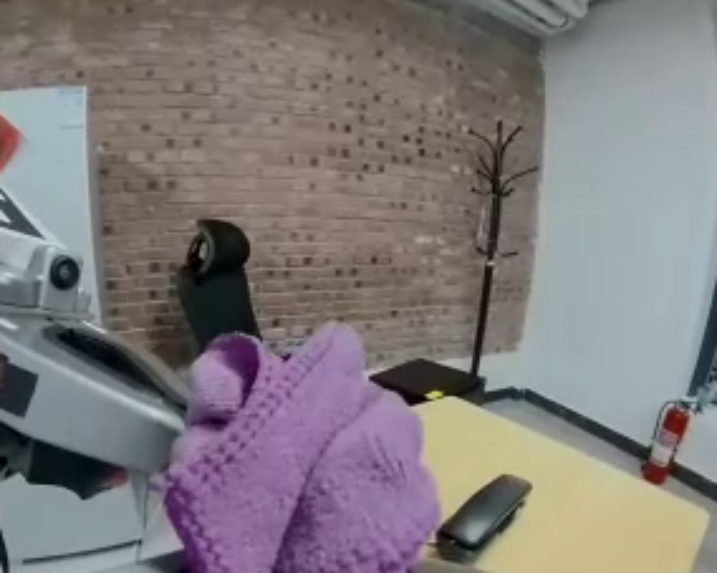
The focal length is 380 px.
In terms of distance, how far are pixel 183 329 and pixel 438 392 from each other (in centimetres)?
113.0

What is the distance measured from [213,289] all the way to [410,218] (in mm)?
1236

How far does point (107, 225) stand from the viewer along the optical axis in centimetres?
135.6

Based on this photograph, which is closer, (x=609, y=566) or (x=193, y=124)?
(x=609, y=566)

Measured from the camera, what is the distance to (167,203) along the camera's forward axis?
1472mm

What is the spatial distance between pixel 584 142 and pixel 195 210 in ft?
7.558

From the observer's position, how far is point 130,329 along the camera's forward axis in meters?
1.448

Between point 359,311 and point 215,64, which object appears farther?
point 359,311

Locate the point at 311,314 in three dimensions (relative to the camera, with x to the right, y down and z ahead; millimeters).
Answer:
(-228, 133, 1872)

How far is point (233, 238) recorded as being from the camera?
4.009 feet

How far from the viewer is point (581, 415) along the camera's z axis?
2264 mm

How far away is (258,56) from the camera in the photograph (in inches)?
62.19

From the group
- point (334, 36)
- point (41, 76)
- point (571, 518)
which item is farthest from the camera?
point (334, 36)

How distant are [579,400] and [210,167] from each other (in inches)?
98.63

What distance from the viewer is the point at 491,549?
0.409 metres

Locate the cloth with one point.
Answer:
(291, 536)

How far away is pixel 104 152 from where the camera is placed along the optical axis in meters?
1.319

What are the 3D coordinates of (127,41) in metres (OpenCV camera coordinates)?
(-0.881, -1.045, 1.302)

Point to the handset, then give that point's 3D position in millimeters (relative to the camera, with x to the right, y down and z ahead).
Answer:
(485, 516), at (158, 260, 391)
